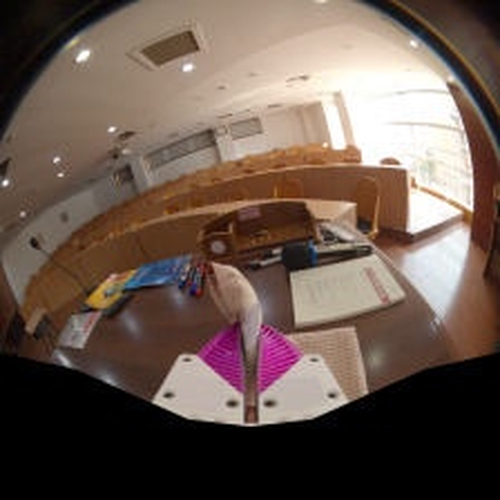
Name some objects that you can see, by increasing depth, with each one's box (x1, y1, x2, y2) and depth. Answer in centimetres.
woven beige placemat: [286, 328, 368, 402]; 27.8 cm
white paper notebook: [290, 254, 406, 328]; 39.2 cm
black microphone: [281, 241, 373, 270]; 51.4 cm
yellow book: [85, 270, 136, 310]; 70.7 cm
blue book: [125, 254, 192, 290]; 72.0 cm
wooden desk organizer: [199, 201, 317, 261]; 73.3 cm
wooden chair: [350, 176, 379, 239]; 165.9 cm
wooden chair: [275, 179, 304, 199]; 245.8 cm
wooden chair: [228, 188, 248, 201]; 271.7 cm
wooden chair: [188, 196, 205, 210]; 309.4 cm
wooden chair: [163, 203, 181, 217]; 327.1 cm

